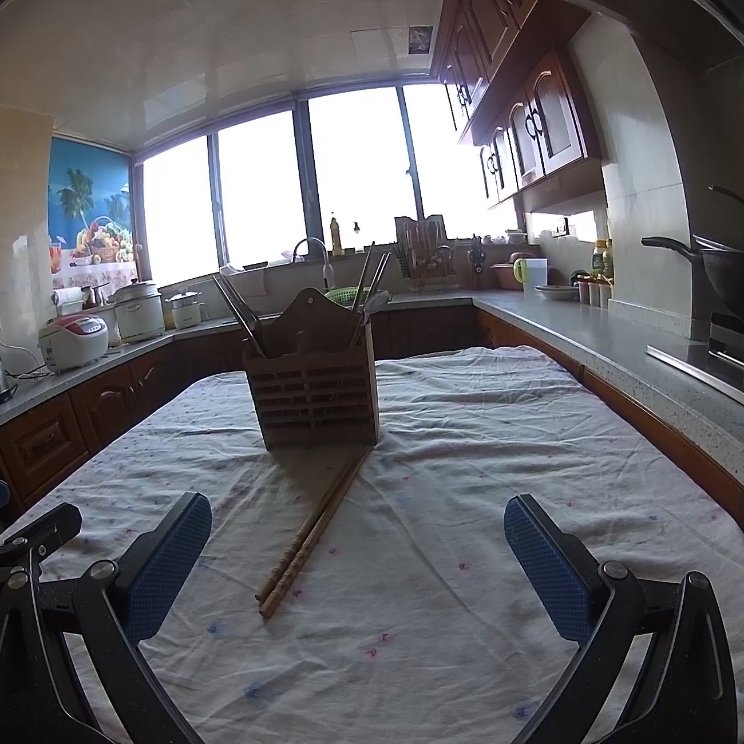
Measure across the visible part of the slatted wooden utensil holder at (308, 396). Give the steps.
Actual span ≈ 14.6 cm
Edge pixels: (254, 402), (375, 384)
Span in pixels = sqrt((375 - 254)^2 + (402 - 384)^2) = 122 px
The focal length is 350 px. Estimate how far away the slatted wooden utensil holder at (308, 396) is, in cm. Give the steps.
Depth = focal length * actual span / span in pixels = 350 * 14.6 / 122 = 41.9 cm
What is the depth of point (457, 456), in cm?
35.5
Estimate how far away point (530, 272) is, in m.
1.253
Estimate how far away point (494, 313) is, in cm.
104.2
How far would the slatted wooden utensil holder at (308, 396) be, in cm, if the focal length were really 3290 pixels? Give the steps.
Depth = focal length * actual span / span in pixels = 3290 * 14.6 / 122 = 393.7 cm
